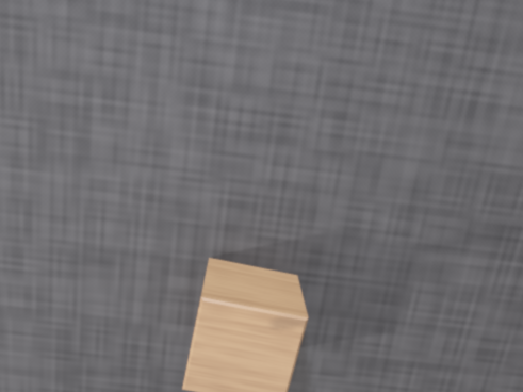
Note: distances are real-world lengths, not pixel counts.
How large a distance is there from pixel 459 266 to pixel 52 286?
215 millimetres

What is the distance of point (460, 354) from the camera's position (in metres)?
0.27

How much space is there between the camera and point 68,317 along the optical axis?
9.98 inches

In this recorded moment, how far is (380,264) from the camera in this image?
0.25m

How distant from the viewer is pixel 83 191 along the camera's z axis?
23.6cm

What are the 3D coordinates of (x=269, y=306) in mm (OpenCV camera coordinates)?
(4, 48, 209)

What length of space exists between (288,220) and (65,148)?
0.378ft

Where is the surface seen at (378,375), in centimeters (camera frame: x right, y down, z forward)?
(6.6, 10.1, 26.8)

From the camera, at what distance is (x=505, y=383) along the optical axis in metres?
0.27

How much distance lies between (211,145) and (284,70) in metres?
0.05

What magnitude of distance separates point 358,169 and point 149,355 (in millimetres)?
151

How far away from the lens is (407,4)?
220 millimetres

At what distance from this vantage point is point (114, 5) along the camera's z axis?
0.22 m

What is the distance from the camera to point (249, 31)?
220 millimetres

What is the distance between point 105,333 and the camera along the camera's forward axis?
25.6cm

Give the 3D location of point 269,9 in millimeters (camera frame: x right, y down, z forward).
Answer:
(3, -84, 218)
